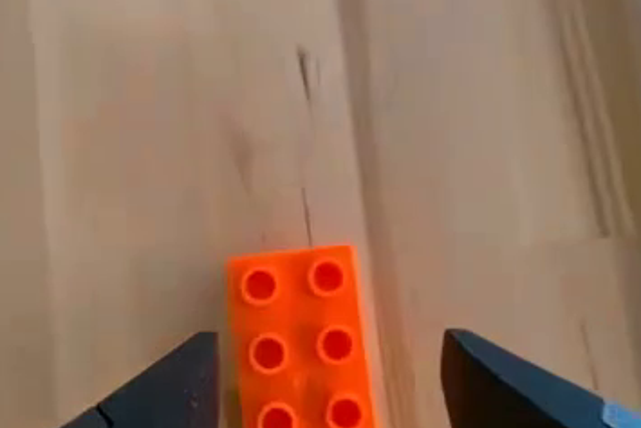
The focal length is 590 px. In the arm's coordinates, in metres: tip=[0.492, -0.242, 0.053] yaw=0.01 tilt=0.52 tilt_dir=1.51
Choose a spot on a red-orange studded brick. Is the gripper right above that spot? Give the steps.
Red-orange studded brick: at (307, 385)
Spot straight below the gripper: (320, 353)
Error right in the picture: about -0.003 m
Error up in the picture: about -0.007 m
Picture right, in the arm's axes = (cos(yaw), sin(yaw)) = (cos(0.01), sin(0.01)) = (1.000, 0.010)
Picture up, in the arm's axes = (-sin(yaw), cos(yaw)) = (-0.010, 1.000)
Move = error right * picture right + error up * picture up = -0.003 * (1.000, 0.010) + (-0.007) * (-0.010, 1.000) = (-0.003, -0.007) m
Target = tip + move = (0.492, -0.242) + (-0.003, -0.007) = (0.489, -0.249) m
Distance to move = sqrt((-0.003)^2 + (-0.007)^2) = 0.008 m
Lined up (within 0.02 m)? 0.008 < 0.02, so yes
